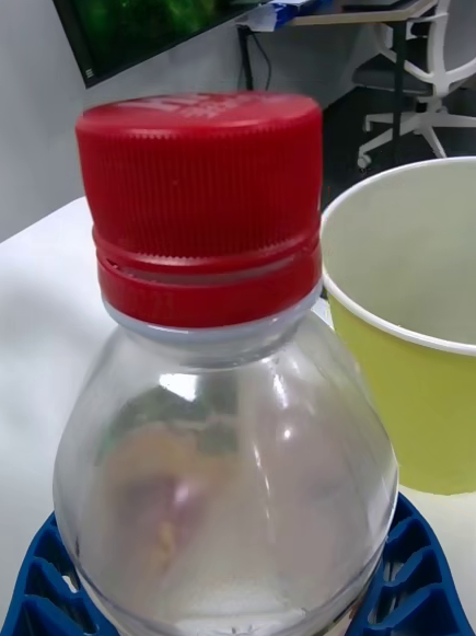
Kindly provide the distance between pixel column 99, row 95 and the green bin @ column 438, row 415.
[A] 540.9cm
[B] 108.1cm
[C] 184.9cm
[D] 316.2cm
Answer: [C]
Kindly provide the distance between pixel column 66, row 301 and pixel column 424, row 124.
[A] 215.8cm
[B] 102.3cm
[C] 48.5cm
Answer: [A]
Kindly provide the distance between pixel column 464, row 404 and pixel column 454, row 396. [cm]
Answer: 1.0cm.
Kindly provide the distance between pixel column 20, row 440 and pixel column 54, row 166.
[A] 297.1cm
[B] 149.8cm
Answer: [B]
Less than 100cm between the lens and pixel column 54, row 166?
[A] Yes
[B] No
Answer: [B]
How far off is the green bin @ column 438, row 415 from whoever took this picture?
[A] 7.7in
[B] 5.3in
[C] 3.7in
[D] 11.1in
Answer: [D]
